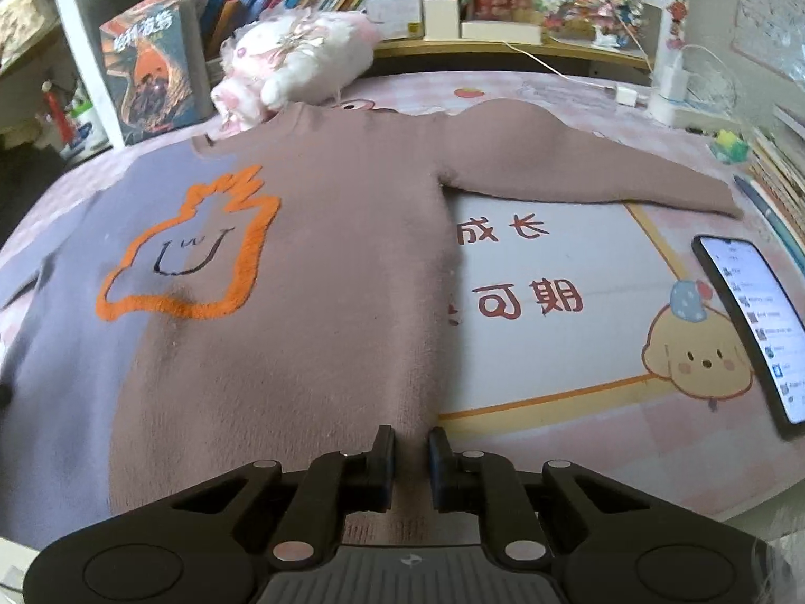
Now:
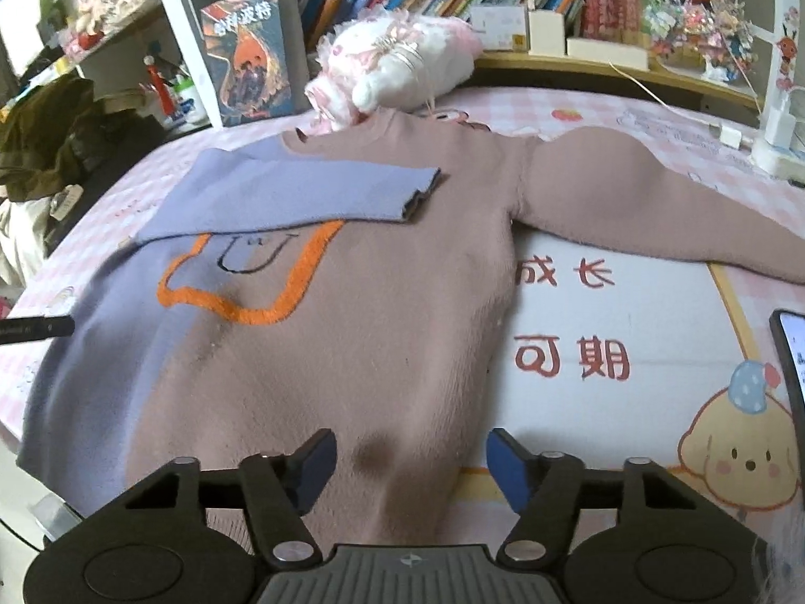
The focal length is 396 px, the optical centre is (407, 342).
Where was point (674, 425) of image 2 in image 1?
[632, 340]
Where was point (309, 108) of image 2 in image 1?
[214, 114]
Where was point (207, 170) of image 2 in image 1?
[120, 186]
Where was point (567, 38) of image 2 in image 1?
[461, 22]
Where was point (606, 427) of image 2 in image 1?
[574, 351]
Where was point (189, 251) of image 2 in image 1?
[120, 265]
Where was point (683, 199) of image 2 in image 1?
[593, 153]
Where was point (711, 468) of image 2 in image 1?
[675, 370]
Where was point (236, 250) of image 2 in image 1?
[170, 254]
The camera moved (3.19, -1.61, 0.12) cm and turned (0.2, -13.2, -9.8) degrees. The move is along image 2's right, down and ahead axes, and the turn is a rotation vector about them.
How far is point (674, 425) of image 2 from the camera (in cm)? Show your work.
Same point in image 1: (632, 340)
Lens distortion: too large to triangulate
Depth by eye: about 15.6 cm
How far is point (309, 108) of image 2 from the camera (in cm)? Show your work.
Same point in image 1: (214, 114)
Lens distortion: too large to triangulate
Depth by eye: about 50.8 cm
